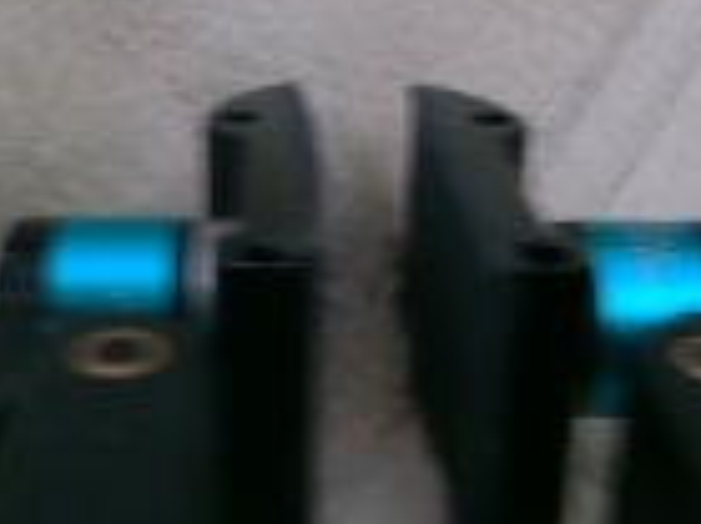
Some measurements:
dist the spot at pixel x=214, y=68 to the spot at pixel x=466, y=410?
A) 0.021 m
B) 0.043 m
B) 0.043 m

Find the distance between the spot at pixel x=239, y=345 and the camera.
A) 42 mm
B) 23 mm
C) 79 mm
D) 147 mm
C) 79 mm

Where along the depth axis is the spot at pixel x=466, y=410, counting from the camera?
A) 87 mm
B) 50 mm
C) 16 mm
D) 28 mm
A) 87 mm

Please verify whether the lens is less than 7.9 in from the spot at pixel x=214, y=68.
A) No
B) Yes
B) Yes

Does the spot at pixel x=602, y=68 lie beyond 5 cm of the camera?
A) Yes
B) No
A) Yes

